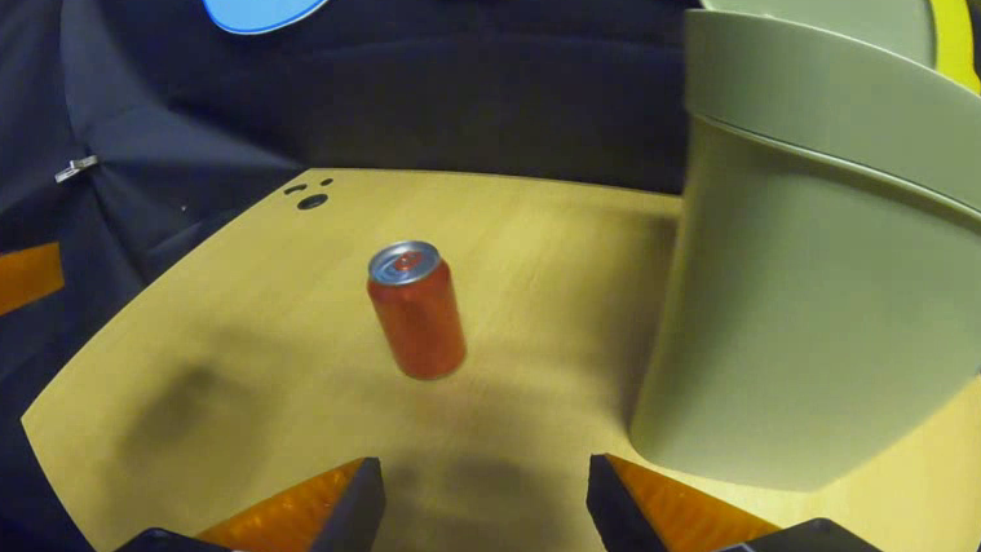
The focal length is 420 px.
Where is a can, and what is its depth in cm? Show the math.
Location: (416, 309)
Endpoints: (380, 323), (455, 298)
Span in pixels = √((455 − 380)² + (323 − 298)²) = 79 px
Real span ≈ 5.8 cm
Distance = focal length × real span ÷ span in pixels = 420 × 5.8 ÷ 79 = 30.8 cm
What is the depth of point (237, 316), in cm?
43.6
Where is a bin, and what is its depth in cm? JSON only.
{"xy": [814, 305], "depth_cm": 11.8}
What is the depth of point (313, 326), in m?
0.407
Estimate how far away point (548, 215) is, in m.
0.514
